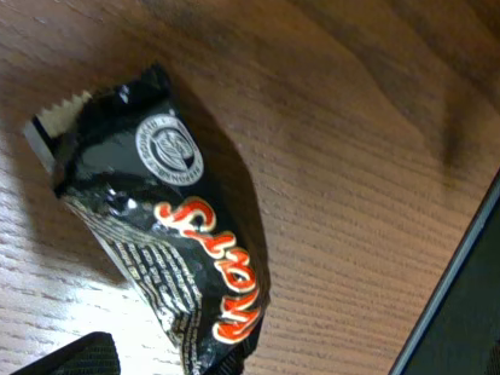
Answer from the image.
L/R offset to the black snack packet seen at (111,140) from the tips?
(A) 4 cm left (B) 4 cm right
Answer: A
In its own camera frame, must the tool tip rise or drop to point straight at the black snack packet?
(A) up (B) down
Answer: A
